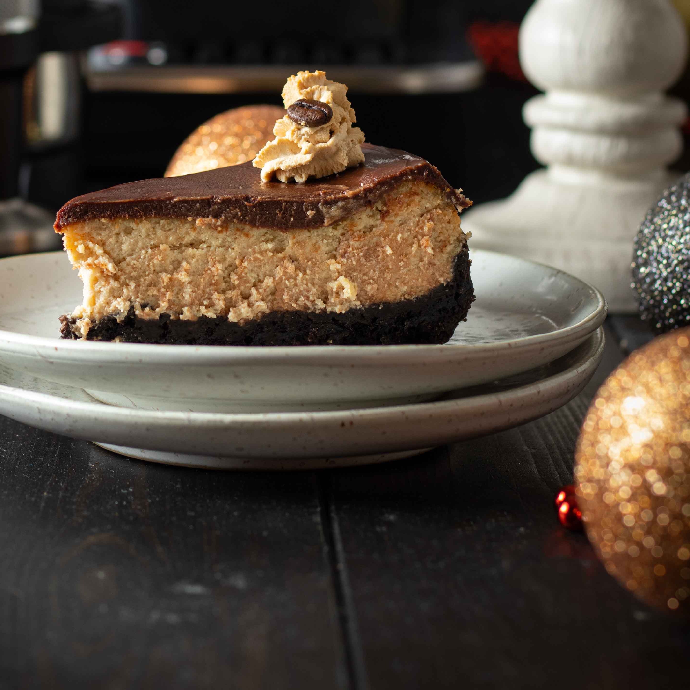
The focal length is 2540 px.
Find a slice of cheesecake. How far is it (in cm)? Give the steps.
Pixel: (274, 257)
Edges: (74, 263), (466, 251)
Span in pixels = sqrt((466 - 74)**2 + (263 - 251)**2) = 392 px
Actual span ~ 10.6 cm
Depth = focal length * actual span / span in pixels = 2540 * 10.6 / 392 = 68.7 cm
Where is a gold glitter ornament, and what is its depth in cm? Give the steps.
Pixel: (225, 140)
Edges: (164, 172), (281, 111)
Span in pixels = sqrt((281 - 164)**2 + (172 - 111)**2) = 132 px
Actual span ~ 4.1 cm
Depth = focal length * actual span / span in pixels = 2540 * 4.1 / 132 = 78.9 cm
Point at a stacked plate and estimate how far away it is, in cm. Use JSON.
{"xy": [270, 383], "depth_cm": 65.9}
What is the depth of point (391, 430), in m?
0.65
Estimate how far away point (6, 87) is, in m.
0.86
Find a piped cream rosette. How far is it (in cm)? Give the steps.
Pixel: (311, 132)
Edges: (288, 180), (335, 82)
Span in pixels = sqrt((335 - 288)**2 + (180 - 82)**2) = 109 px
Actual span ~ 2.9 cm
Depth = focal length * actual span / span in pixels = 2540 * 2.9 / 109 = 67.6 cm
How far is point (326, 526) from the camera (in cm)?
65.7
